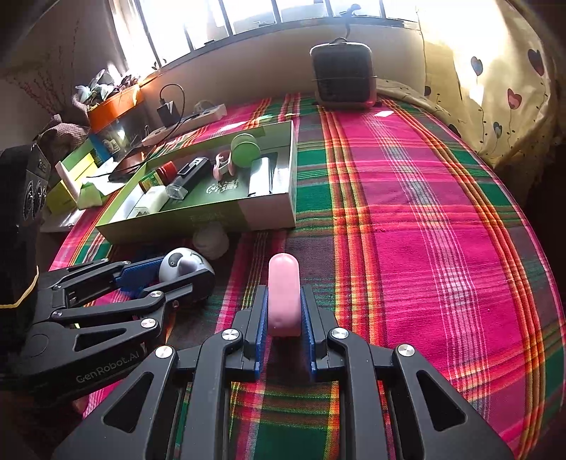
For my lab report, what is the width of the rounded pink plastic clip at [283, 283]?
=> A grasp on the rounded pink plastic clip at [283, 283] requires a jaw opening of about 1.7 cm.
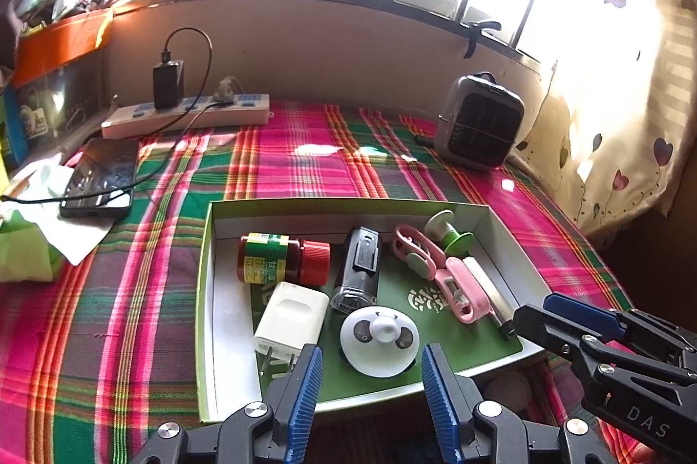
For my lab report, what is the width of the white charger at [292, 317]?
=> A grasp on the white charger at [292, 317] requires a jaw opening of about 3.2 cm.
